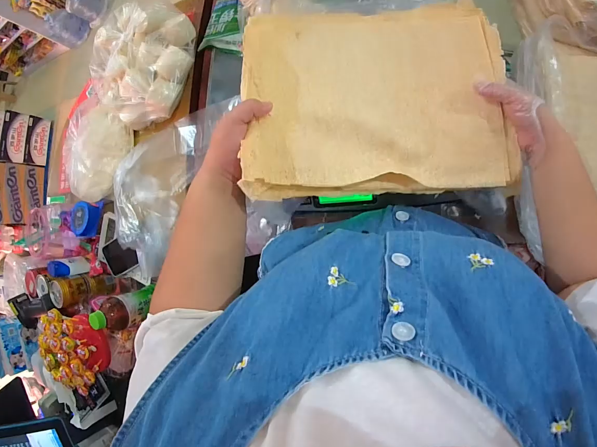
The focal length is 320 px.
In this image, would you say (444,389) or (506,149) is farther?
(506,149)

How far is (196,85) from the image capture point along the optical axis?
2.024 feet

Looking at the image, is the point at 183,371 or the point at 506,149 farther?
the point at 506,149

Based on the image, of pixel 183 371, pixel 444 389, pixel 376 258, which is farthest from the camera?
pixel 376 258

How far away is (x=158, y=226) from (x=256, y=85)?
35.5 centimetres

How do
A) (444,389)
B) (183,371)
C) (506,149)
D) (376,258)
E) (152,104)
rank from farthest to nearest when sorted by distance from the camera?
(152,104) > (506,149) > (376,258) > (183,371) > (444,389)

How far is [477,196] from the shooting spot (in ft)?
1.47

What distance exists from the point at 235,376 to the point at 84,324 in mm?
469

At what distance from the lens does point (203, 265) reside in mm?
354

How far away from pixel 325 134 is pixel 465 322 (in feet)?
0.90

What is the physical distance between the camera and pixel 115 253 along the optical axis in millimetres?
721

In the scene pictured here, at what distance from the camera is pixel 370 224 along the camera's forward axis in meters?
0.42

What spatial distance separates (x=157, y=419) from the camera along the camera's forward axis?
7.10 inches

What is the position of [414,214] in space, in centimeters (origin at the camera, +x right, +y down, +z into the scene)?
(15.6, -1.2, 41.0)

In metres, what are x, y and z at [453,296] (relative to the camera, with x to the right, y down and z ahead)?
(0.122, 0.059, 0.227)

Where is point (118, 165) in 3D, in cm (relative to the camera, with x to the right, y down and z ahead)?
(-41.3, -12.9, 63.4)

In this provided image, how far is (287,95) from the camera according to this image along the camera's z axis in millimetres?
383

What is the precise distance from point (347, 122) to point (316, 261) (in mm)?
208

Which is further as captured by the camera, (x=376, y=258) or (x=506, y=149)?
(x=506, y=149)

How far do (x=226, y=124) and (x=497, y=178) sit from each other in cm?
33.8

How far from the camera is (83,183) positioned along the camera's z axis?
0.60m

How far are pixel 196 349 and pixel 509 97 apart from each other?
0.42 m

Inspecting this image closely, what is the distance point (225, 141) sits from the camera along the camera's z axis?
35.0 centimetres
